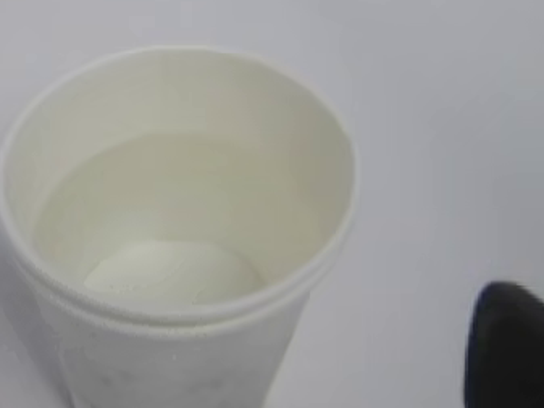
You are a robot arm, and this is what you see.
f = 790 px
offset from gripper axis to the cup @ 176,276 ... 1 centimetre to the left and 6 centimetres down
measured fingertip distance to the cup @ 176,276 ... 11 centimetres
